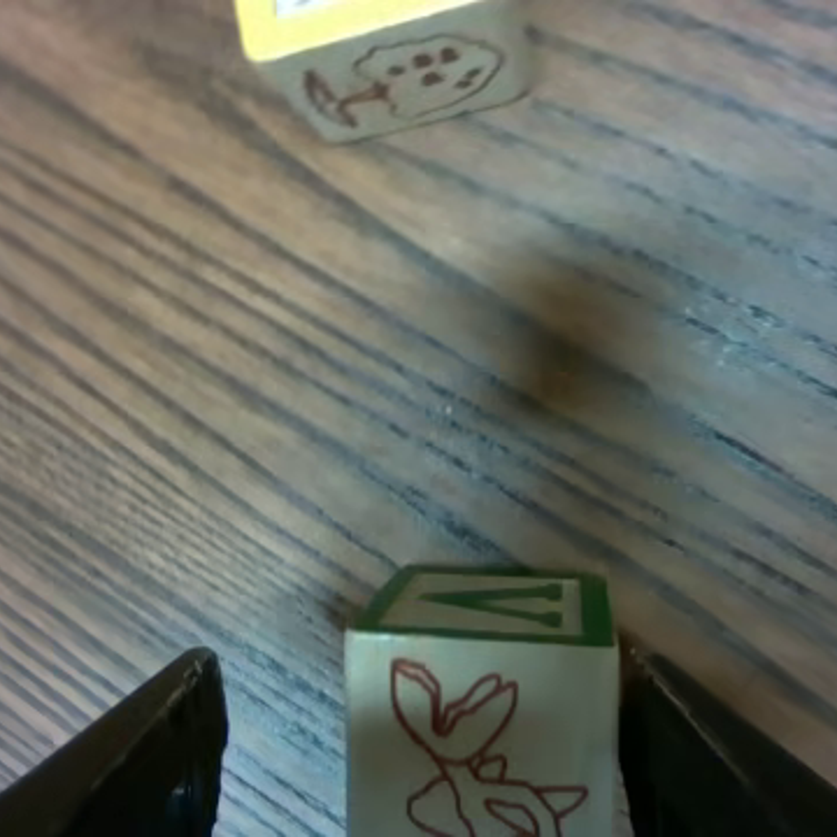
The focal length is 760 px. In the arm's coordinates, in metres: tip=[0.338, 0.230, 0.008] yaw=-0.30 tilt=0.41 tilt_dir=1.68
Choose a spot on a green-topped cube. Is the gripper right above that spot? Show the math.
Green-topped cube: pixel (482, 696)
Going straight down, the gripper lands at: (417, 692)
Offset right in the picture: about 0.009 m
Offset up in the picture: about 0.005 m
Picture right, in the arm's axes = (cos(yaw), sin(yaw)) = (cos(-0.30), sin(-0.30)) = (0.955, -0.296)
Picture up, in the arm's axes = (-sin(yaw), cos(yaw)) = (0.296, 0.955)
Move = offset right * picture right + offset up * picture up = 0.009 * (0.955, -0.296) + 0.005 * (0.296, 0.955) = (0.010, 0.002) m
Target = tip + move = (0.338, 0.230) + (0.010, 0.002) = (0.348, 0.232) m
Distance to move = sqrt(0.010^2 + 0.002^2) = 0.010 m
Lined up (within 0.02 m)? 0.010 < 0.02, so yes
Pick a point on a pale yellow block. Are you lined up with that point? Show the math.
Pale yellow block: pixel (377, 54)
Going straight down, the gripper lands at: (417, 692)
Offset right in the picture: about -0.004 m
Offset up in the picture: about 0.076 m
Picture right, in the arm's axes = (cos(yaw), sin(yaw)) = (cos(-0.30), sin(-0.30)) = (0.955, -0.296)
Picture up, in the arm's axes = (-sin(yaw), cos(yaw)) = (0.296, 0.955)
Move = offset right * picture right + offset up * picture up = -0.004 * (0.955, -0.296) + 0.076 * (0.296, 0.955) = (0.019, 0.074) m
Target = tip + move = (0.338, 0.230) + (0.019, 0.074) = (0.357, 0.304) m
Distance to move = sqrt(0.019^2 + 0.074^2) = 0.076 m
Lined up (within 0.02 m)? 0.076 >= 0.02, so no
